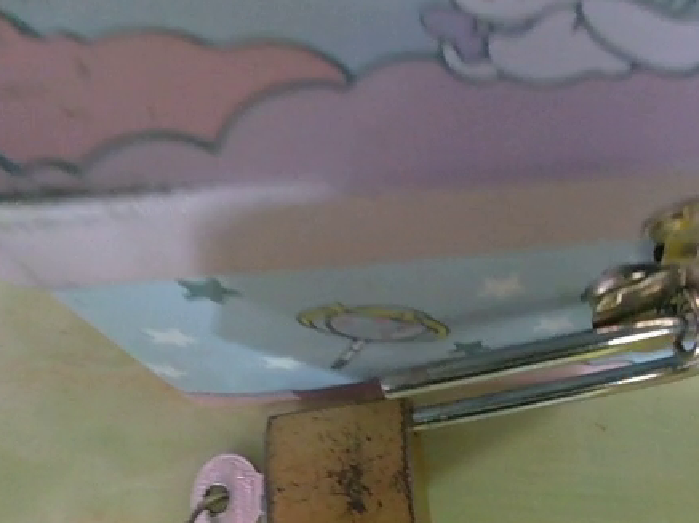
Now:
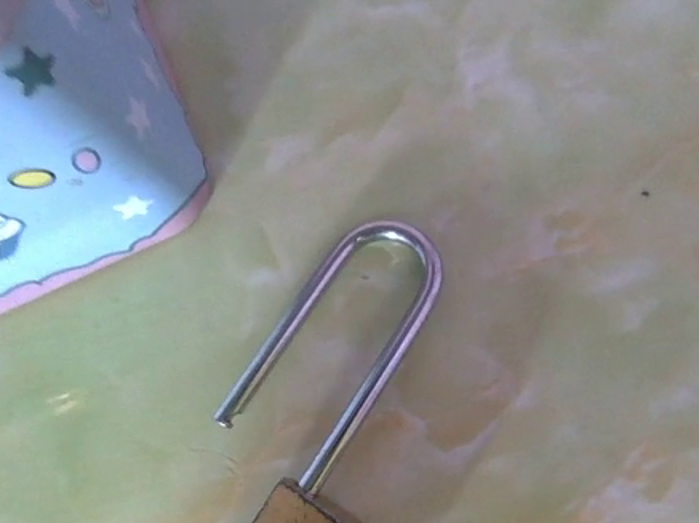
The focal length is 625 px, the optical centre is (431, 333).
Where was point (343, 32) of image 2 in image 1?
out of view
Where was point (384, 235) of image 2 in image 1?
out of view
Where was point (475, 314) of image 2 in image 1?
out of view
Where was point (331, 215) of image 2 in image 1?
out of view
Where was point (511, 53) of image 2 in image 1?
out of view
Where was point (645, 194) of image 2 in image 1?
out of view
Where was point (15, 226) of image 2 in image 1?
out of view
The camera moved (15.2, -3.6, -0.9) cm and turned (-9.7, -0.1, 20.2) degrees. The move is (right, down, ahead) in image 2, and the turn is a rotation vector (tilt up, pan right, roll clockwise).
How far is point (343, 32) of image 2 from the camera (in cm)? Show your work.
Same point in image 1: out of view, so can't triangulate
Depth ~ 13.9 cm
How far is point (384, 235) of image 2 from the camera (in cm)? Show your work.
Same point in image 1: out of view, so can't triangulate
Depth ~ 12.9 cm
